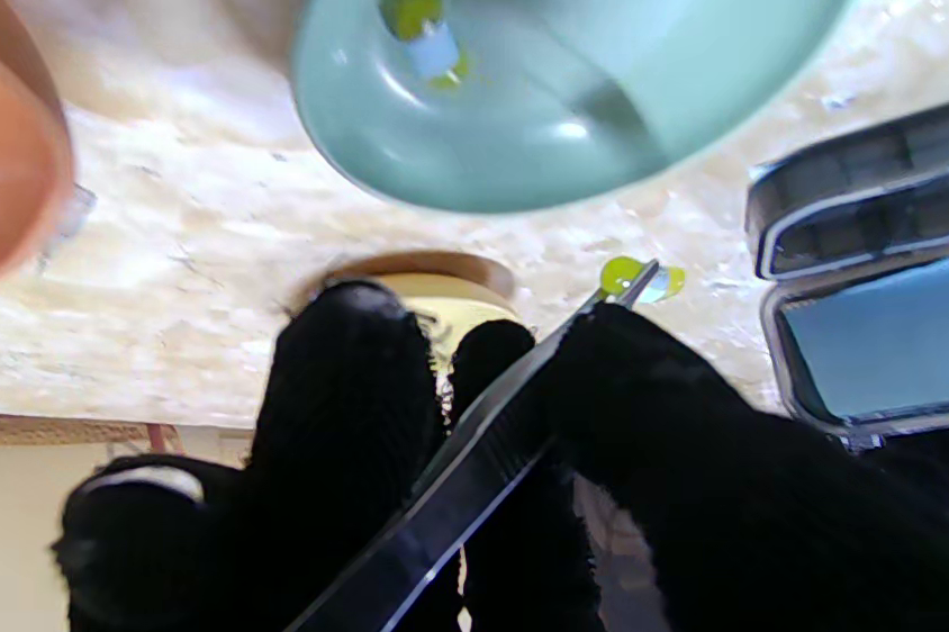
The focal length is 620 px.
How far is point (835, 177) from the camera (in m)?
0.18
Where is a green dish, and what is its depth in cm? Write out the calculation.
Position in the image: (608, 86)
Endpoints: (297, 106), (761, 106)
Span in the image = 761 − 297 = 464 px
Physical span ≈ 9.8 cm
Depth = focal length × physical span ÷ span in the image = 620 × 9.8 ÷ 464 = 13.1 cm
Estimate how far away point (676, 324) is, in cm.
34.6
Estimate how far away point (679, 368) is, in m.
0.08
